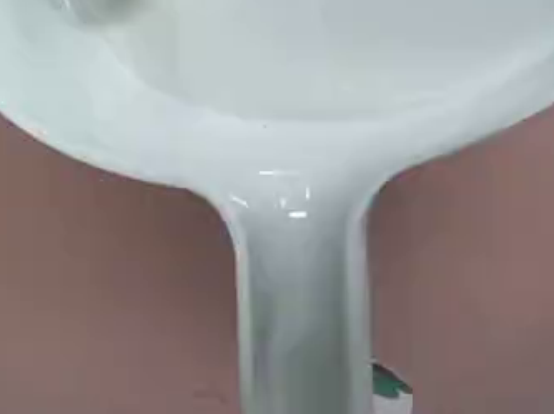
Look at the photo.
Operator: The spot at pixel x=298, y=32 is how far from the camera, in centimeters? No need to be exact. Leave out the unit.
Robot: 20
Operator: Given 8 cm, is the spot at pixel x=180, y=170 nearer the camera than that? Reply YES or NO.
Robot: NO
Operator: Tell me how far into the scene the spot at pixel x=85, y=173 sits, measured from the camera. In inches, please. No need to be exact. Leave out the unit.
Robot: 16
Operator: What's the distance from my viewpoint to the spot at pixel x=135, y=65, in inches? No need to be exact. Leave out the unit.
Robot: 8
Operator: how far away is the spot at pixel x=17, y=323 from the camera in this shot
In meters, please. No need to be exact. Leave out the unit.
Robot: 0.44
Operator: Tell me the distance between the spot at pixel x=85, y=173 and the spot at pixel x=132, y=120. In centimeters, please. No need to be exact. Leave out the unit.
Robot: 25
